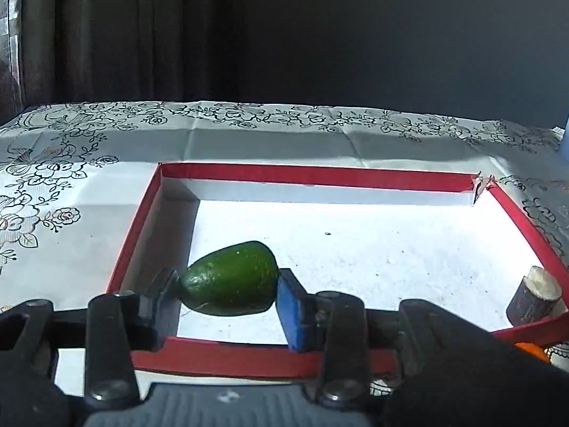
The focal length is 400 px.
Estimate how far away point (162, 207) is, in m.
0.333
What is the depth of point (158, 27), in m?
0.869
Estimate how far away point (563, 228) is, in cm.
31.4
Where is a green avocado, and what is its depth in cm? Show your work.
Position in the image: (233, 280)
Opposite edges: (181, 286), (278, 273)
Size in the image = √((278 - 181)² + (286 - 273)²) = 98 px
Actual size ≈ 3.3 cm
Distance from the camera = focal length · actual size / size in the image = 400 · 3.3 / 98 = 13.5 cm
